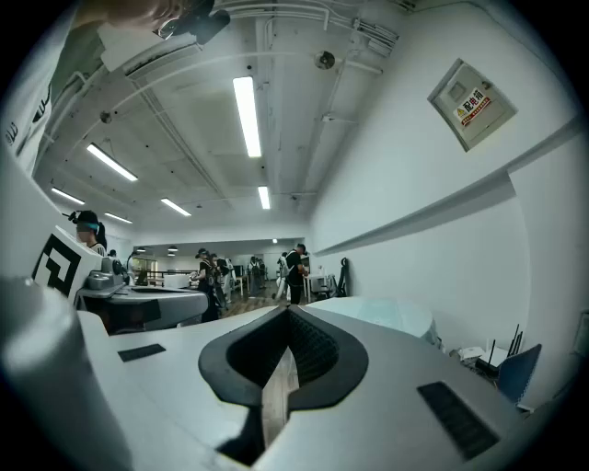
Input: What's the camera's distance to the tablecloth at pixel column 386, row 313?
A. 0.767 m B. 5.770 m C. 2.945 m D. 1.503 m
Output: A. 0.767 m
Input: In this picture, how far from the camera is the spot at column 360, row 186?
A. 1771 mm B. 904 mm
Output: A. 1771 mm
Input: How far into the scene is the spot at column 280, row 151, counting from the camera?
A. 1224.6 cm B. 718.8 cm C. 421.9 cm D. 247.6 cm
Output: D. 247.6 cm
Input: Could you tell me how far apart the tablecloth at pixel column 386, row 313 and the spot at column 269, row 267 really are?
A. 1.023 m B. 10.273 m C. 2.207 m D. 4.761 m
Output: D. 4.761 m
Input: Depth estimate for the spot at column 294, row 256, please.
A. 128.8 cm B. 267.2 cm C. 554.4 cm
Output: B. 267.2 cm
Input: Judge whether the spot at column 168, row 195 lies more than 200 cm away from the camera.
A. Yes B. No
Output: A. Yes
